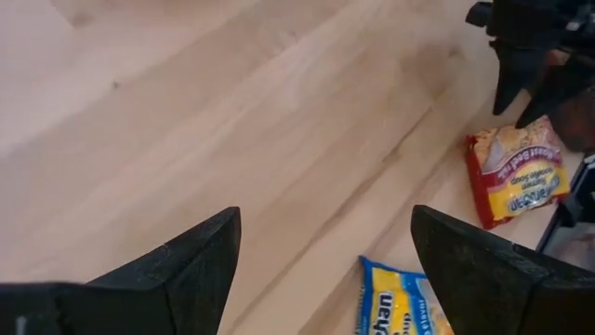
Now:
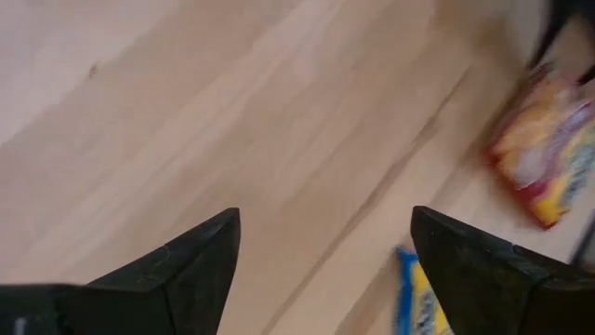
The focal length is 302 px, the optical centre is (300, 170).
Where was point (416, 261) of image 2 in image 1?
[377, 268]
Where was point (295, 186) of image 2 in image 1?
[274, 193]
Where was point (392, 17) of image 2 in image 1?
[365, 60]
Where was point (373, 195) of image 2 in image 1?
[342, 207]
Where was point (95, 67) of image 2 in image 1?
[116, 82]
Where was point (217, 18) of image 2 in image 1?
[219, 51]
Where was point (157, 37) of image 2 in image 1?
[169, 63]
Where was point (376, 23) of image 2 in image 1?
[350, 65]
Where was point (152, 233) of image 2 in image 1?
[147, 222]
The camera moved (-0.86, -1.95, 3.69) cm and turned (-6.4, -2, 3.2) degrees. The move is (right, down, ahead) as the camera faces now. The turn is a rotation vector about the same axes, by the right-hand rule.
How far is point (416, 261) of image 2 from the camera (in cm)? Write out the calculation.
In image 1: (377, 268)
Lens distortion: small
With the camera's turn undone = (377, 268) rotated by (6.4, 2, -3.2) degrees = (390, 228)
Parallax in y = 228 − 261 = -33 px
Pixels from centre = 228 − 170 = 58 px
Depth = (focal length × move down − pixels from centre × move ahead) / parallax = (302 × (-1.95) − 58 × 3.69) / (-33) = (-588.9 − 214.02) / (-33) = -802.92 / (-33) = 24.3 cm
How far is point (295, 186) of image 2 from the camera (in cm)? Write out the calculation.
In image 1: (274, 193)
Lens distortion: small
With the camera's turn undone = (274, 193) rotated by (6.4, 2, -3.2) degrees = (285, 160)
Parallax in y = 160 − 186 = -26 px
Pixels from centre = 160 − 170 = -10 px
Depth = (focal length × move down − pixels from centre × move ahead) / parallax = (302 × (-1.95) − (-10) × 3.69) / (-26) = (-588.9 − (-36.9)) / (-26) = -552 / (-26) = 21.2 cm
